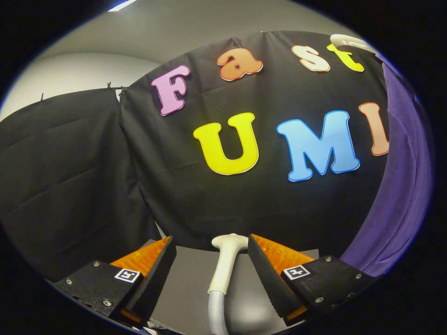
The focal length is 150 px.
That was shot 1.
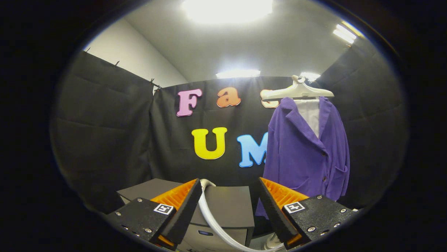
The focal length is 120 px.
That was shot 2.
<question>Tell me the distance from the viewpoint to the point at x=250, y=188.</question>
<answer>80.4 cm</answer>
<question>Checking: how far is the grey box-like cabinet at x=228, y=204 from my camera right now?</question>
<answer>31.5 cm</answer>
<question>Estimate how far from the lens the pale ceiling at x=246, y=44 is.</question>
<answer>167.9 cm</answer>
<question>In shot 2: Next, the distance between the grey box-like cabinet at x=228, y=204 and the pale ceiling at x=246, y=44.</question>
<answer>248.0 cm</answer>
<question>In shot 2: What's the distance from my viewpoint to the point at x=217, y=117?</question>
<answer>104.3 cm</answer>
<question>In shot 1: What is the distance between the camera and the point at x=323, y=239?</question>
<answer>59.2 cm</answer>
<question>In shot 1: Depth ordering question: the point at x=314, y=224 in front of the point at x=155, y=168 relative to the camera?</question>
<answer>yes</answer>
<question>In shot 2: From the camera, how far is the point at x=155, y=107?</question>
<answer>107.0 cm</answer>
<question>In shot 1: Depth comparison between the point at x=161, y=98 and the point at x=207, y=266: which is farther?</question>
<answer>the point at x=161, y=98</answer>
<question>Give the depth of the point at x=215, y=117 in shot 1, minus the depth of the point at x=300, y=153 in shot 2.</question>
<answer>34.5 cm</answer>
